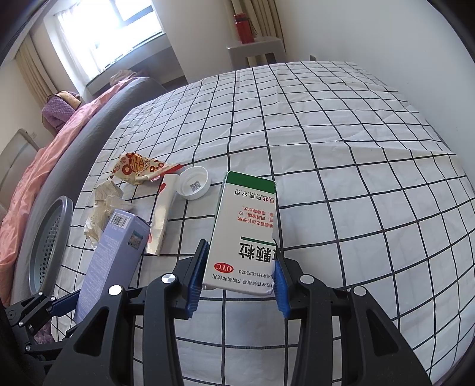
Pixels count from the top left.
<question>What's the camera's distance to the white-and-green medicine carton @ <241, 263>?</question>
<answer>around 0.093 metres</answer>
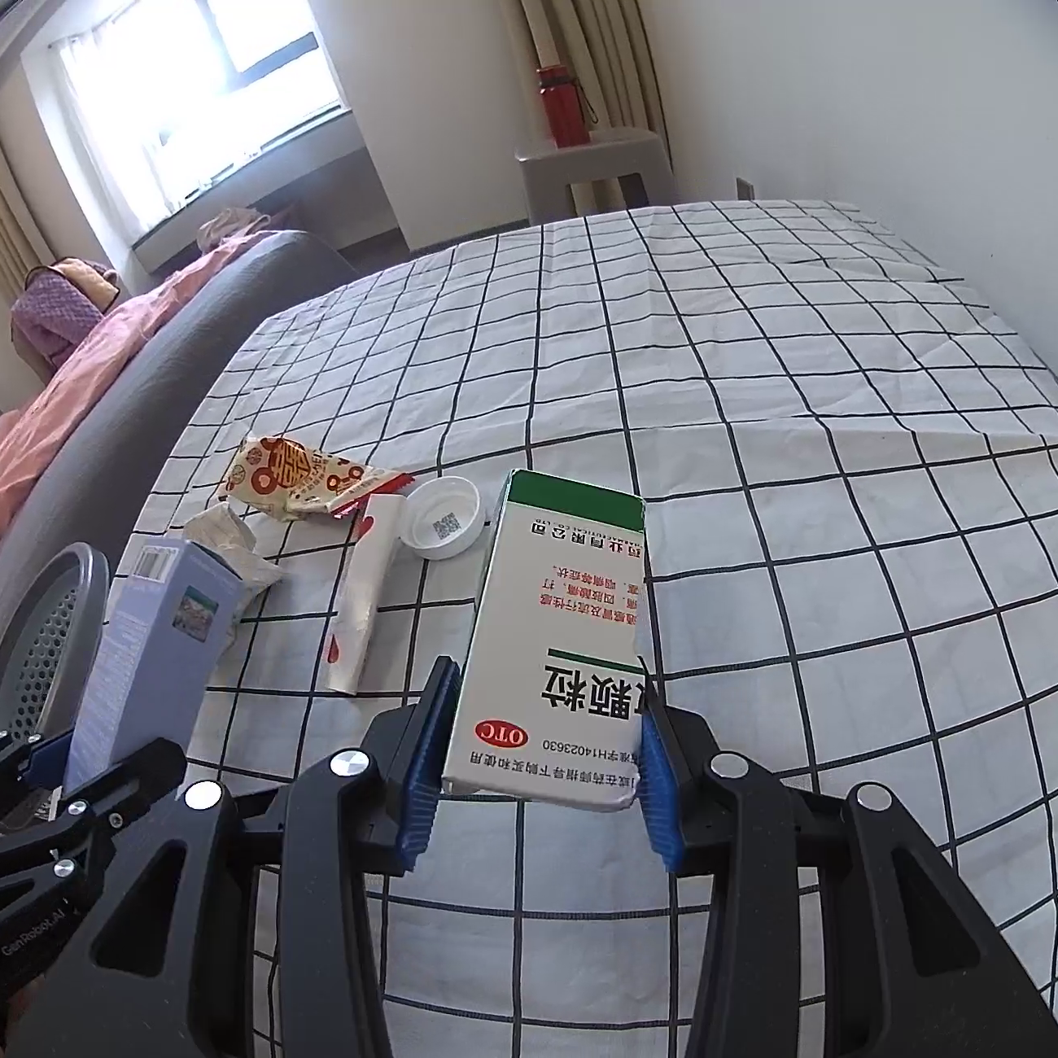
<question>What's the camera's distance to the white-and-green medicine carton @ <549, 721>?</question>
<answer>around 0.093 metres</answer>
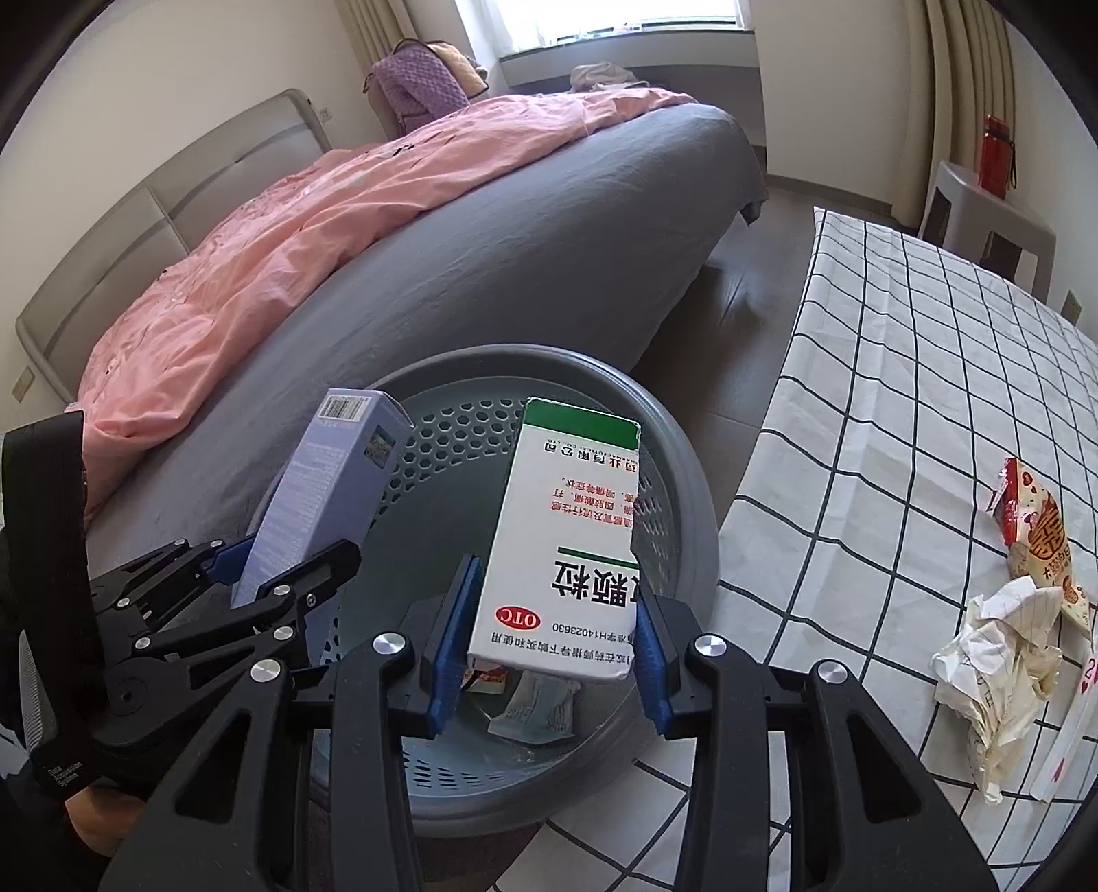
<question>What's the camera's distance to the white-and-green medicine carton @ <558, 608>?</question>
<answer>around 0.093 metres</answer>
